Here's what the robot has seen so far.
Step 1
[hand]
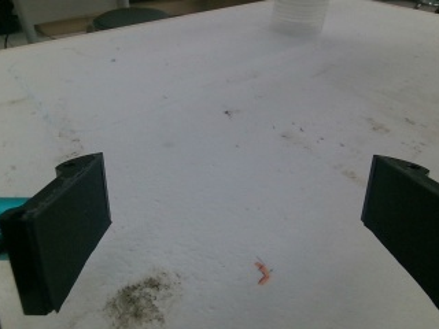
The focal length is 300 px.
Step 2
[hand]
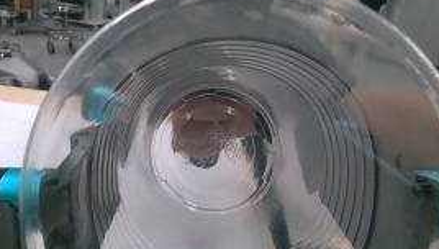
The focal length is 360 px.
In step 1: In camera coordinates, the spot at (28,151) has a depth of 19.1 cm.
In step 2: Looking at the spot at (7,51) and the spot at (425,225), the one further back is the spot at (7,51).
